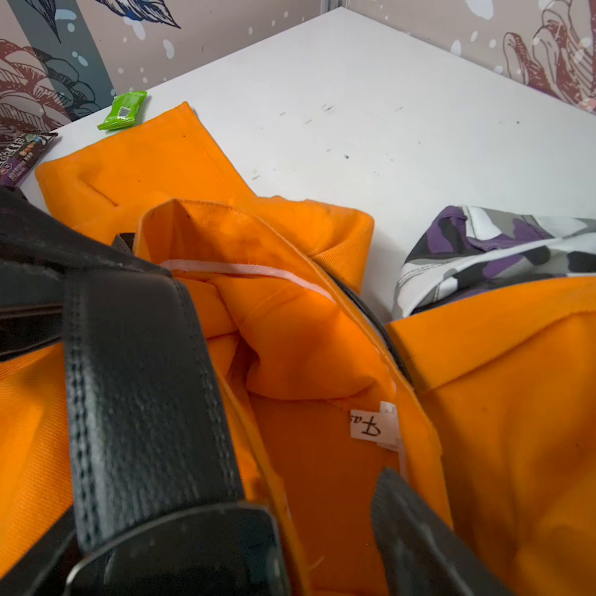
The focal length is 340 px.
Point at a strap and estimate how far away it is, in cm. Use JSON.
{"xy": [150, 441], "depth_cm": 7.0}
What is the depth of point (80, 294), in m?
0.09
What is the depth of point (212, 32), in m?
0.60
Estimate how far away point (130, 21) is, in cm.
52.7
